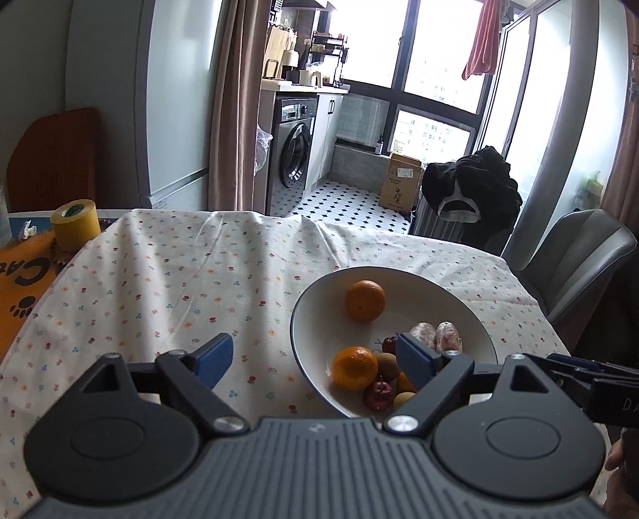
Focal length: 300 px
Let me know whether the small orange at pixel (354, 368) exceeds 0.02 m in width. Yes or no? yes
Which has the lower depth value, the yellow tape roll at pixel (74, 222) or the fridge at pixel (140, 60)? Tell me briefly. the yellow tape roll
Need depth of the white bowl at pixel (322, 328) from the camera. (Unit: m) Roughly is fine. Answer in a sentence. The camera is 0.28 m from the white bowl at pixel (322, 328).
Where along the depth axis is the small orange at pixel (354, 368), counting from the camera (m)? Roughly is fine. Tell me briefly. Somewhere near 0.23 m.
